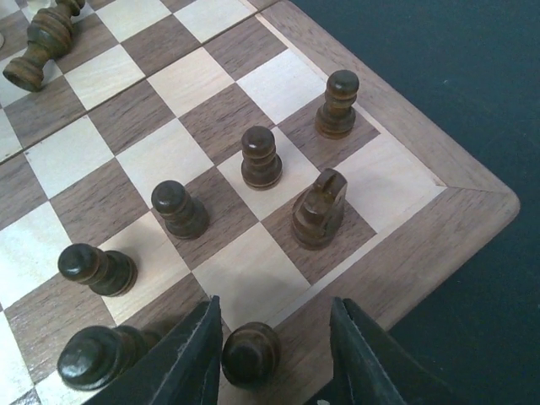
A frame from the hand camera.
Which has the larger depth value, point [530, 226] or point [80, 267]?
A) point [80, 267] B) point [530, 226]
B

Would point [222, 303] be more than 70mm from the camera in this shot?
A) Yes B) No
A

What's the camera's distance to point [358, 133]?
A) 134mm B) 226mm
A

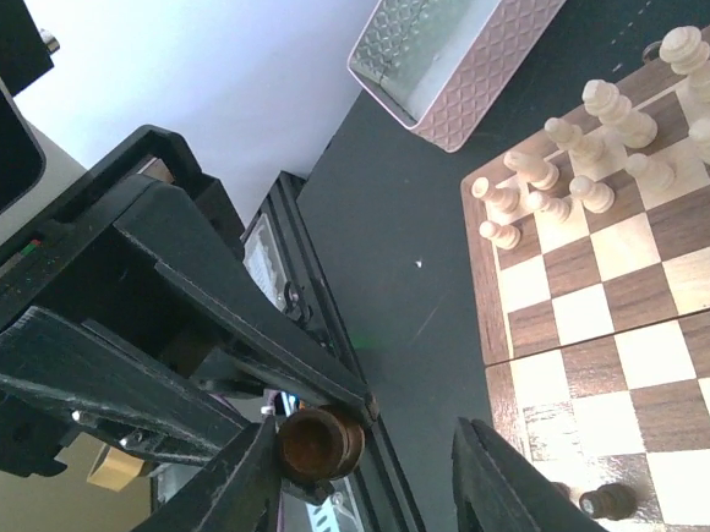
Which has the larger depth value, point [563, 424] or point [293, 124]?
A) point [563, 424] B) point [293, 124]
B

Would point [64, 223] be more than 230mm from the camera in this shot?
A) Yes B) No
B

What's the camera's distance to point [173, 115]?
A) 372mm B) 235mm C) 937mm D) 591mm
D

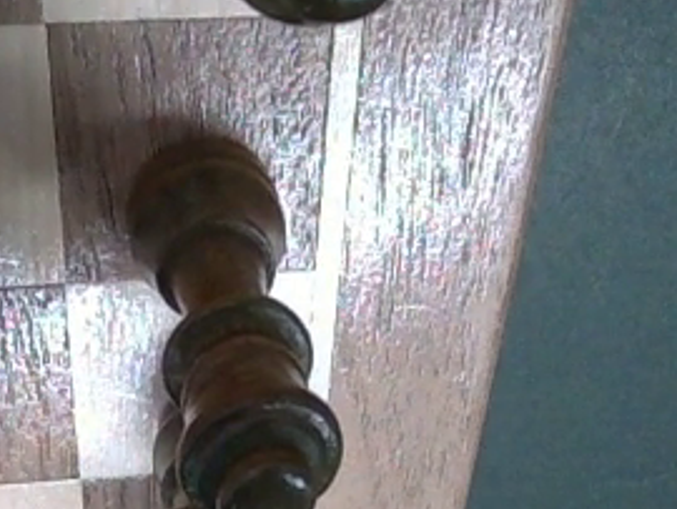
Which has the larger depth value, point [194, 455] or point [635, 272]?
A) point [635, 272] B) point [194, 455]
A

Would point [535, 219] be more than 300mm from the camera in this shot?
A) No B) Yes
A

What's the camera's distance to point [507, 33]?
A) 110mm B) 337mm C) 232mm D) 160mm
A

